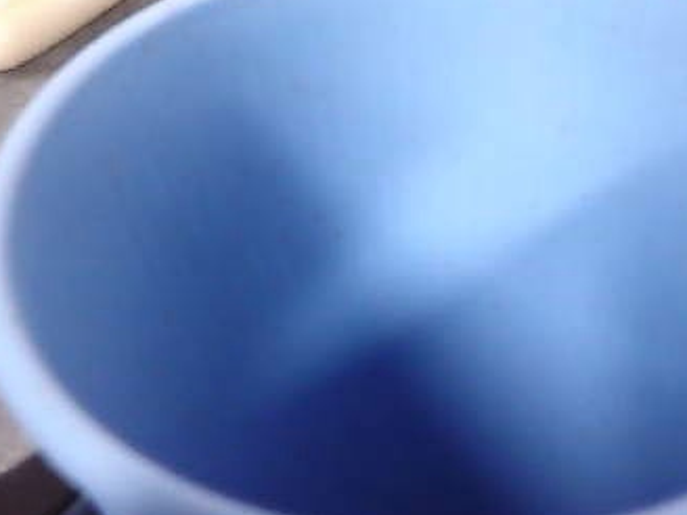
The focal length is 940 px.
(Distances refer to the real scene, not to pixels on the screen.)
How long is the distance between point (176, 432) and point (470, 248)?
0.04 meters

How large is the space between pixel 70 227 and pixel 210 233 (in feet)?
0.07

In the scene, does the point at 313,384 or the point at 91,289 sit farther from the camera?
the point at 313,384

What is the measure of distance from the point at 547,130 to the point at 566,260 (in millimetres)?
18

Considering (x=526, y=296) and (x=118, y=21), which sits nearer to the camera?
(x=526, y=296)

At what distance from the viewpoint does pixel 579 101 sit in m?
0.11

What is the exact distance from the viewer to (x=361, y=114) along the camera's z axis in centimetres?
11.4

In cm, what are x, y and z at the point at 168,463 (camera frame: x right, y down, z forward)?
(-1.8, 2.2, 10.4)

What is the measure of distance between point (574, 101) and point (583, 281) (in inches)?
0.97

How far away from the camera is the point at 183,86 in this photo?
101 millimetres

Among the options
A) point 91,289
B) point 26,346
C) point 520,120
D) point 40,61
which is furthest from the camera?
point 40,61

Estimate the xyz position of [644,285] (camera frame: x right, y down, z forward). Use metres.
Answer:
(0.037, 0.004, 0.113)

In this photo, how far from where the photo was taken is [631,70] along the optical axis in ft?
0.34

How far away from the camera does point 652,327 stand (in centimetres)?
11.4

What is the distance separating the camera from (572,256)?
0.12 metres

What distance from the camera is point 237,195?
0.11 metres

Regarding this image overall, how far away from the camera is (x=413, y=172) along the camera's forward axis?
0.12 meters

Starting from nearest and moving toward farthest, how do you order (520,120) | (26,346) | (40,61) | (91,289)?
(26,346)
(91,289)
(520,120)
(40,61)

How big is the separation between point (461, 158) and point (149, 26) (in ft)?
0.14

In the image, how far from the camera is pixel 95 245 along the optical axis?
0.303 feet

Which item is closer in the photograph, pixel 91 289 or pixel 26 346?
pixel 26 346

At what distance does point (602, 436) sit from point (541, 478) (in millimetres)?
15

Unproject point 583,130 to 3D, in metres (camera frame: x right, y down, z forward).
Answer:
(0.029, -0.015, 0.110)
